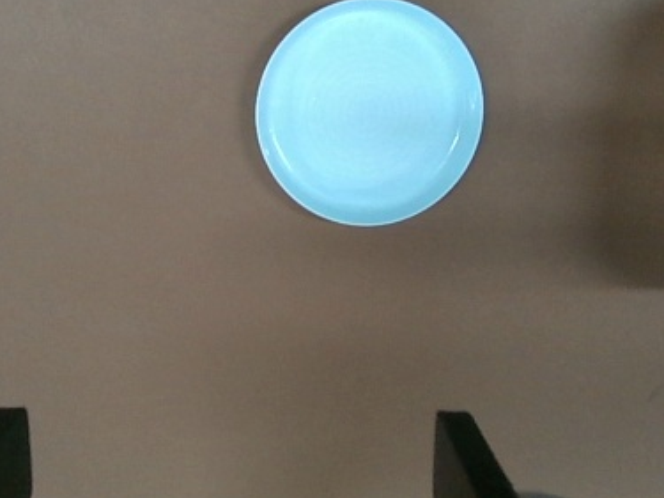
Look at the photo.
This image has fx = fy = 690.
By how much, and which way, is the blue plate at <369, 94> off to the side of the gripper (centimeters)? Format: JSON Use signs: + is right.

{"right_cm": 8.8}

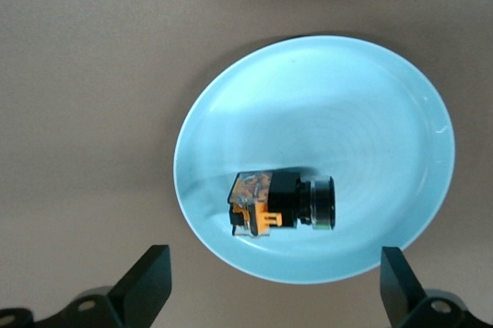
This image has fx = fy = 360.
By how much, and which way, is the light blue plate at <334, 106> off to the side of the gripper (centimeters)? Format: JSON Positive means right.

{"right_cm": 3.5}

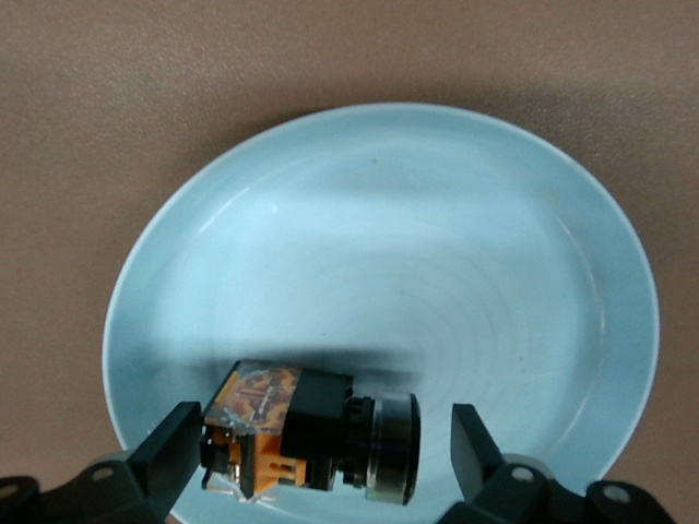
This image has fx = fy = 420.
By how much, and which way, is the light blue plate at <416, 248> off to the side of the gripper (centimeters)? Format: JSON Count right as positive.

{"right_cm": 3.2}

